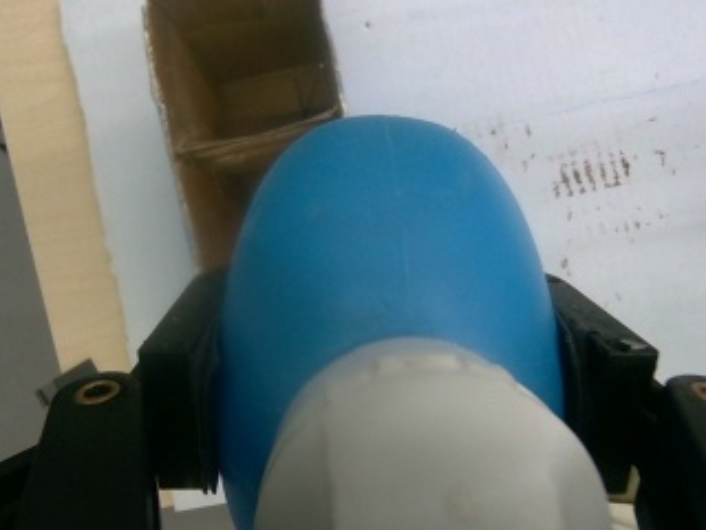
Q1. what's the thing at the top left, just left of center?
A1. An open cardboard box

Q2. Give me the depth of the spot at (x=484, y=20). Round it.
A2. approx. 44 cm

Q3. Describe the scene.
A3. A gripper with two black fingers is holding a rounded blue object with a white cap-like part, probably a bottle. Behind it are an open cardboard box and a white surface with reddish-brown marks. A strip of light wood and a grey area show along the left side.

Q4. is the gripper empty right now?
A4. No, it's holding something

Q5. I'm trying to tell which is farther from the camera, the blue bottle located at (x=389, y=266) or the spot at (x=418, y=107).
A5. the spot at (x=418, y=107)

